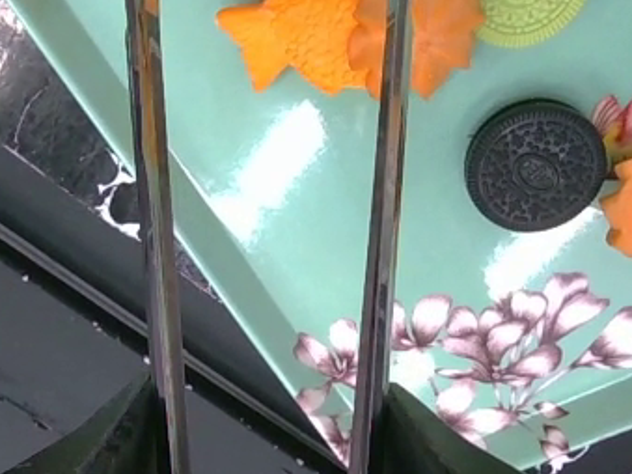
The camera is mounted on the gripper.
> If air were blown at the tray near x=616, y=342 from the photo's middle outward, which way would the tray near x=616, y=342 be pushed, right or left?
right
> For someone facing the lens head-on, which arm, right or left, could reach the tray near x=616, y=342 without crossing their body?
left
